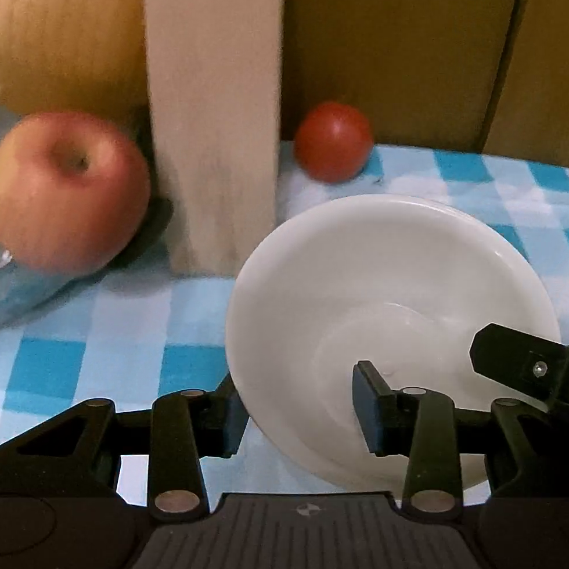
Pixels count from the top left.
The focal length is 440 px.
Question: If the image were mirrored left to right before planning, on which side, right or left, would the small white bowl at pixel x=394, y=281 appear?
Answer: Left.

Question: For the longest reach from an image edge to the small white bowl at pixel x=394, y=281, should the arm enter from the left or right edge?
Answer: Left.

